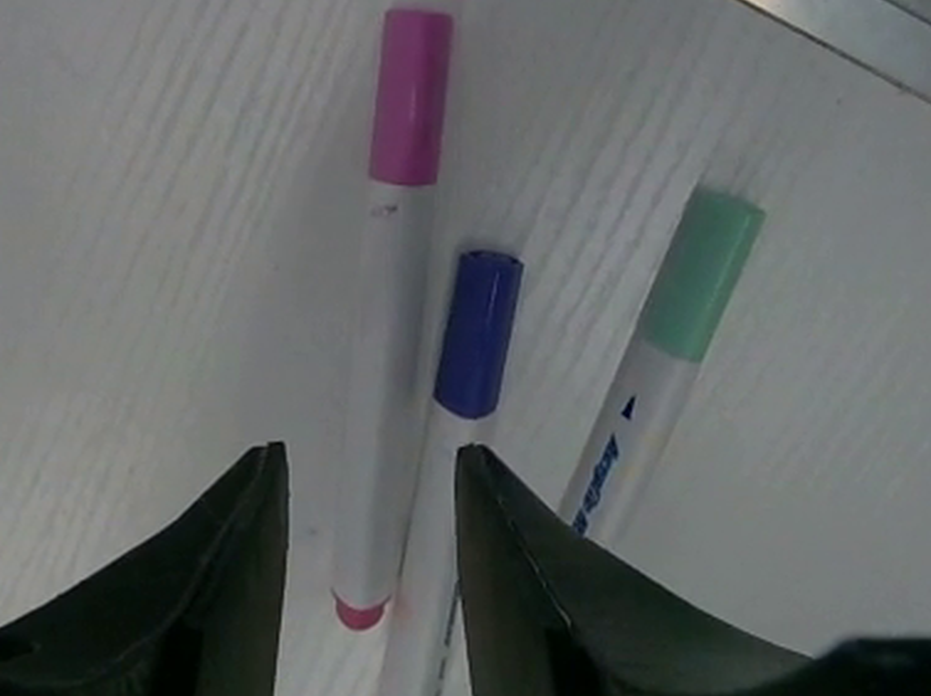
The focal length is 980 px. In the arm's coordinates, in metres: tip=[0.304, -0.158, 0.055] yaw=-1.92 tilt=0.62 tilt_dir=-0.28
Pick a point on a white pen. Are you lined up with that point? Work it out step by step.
White pen: pixel (475, 341)
Going straight down, the gripper lands at: (382, 353)
Gap right in the picture ≈ 0.018 m
Gap up in the picture ≈ 0.003 m
Picture right, in the arm's axes = (cos(yaw), sin(yaw)) = (cos(-1.92), sin(-1.92)) = (-0.342, -0.940)
Picture up, in the arm's axes = (-sin(yaw), cos(yaw)) = (0.940, -0.342)
Move = gap right × picture right + gap up × picture up = 0.018 × (-0.342, -0.940) + 0.003 × (0.940, -0.342) = (-0.003, -0.018) m
Goal = tip + move = (0.304, -0.158) + (-0.003, -0.018) = (0.301, -0.176) m
Distance to move = √((-0.003)² + (-0.018)²) = 0.018 m
Lined up (within 0.02 m)? 0.018 < 0.02, so yes
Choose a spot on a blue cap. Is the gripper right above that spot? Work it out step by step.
Blue cap: pixel (487, 285)
Going straight down, the gripper lands at: (382, 353)
Gap right in the picture ≈ 0.020 m
Gap up in the picture ≈ 0.015 m
Picture right, in the arm's axes = (cos(yaw), sin(yaw)) = (cos(-1.92), sin(-1.92)) = (-0.342, -0.940)
Picture up, in the arm's axes = (-sin(yaw), cos(yaw)) = (0.940, -0.342)
Move = gap right × picture right + gap up × picture up = 0.020 × (-0.342, -0.940) + 0.015 × (0.940, -0.342) = (0.007, -0.024) m
Goal = tip + move = (0.304, -0.158) + (0.007, -0.024) = (0.311, -0.182) m
Distance to move = √(0.007² + (-0.024)²) = 0.025 m
Lined up (within 0.02 m)? 0.025 ≥ 0.02, so no
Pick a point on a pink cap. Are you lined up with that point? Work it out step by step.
Pink cap: pixel (416, 50)
Going straight down, the gripper lands at: (382, 353)
Gap right in the picture ≈ 0.007 m
Gap up in the picture ≈ 0.058 m
Picture right, in the arm's axes = (cos(yaw), sin(yaw)) = (cos(-1.92), sin(-1.92)) = (-0.342, -0.940)
Picture up, in the arm's axes = (-sin(yaw), cos(yaw)) = (0.940, -0.342)
Move = gap right × picture right + gap up × picture up = 0.007 × (-0.342, -0.940) + 0.058 × (0.940, -0.342) = (0.052, -0.026) m
Goal = tip + move = (0.304, -0.158) + (0.052, -0.026) = (0.356, -0.184) m
Distance to move = √(0.052² + (-0.026)²) = 0.058 m
Lined up (within 0.02 m)? 0.058 ≥ 0.02, so no
